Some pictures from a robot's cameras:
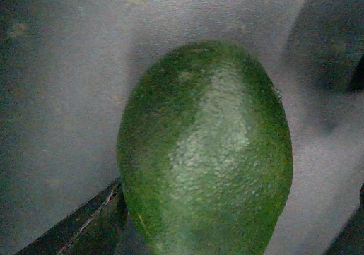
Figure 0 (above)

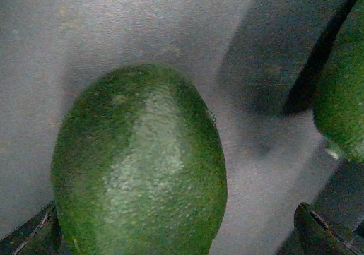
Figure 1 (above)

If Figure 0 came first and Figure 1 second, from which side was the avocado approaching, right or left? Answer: right
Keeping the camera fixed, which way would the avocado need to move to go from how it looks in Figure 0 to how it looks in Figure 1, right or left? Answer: left
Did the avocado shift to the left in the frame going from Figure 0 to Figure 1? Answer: yes
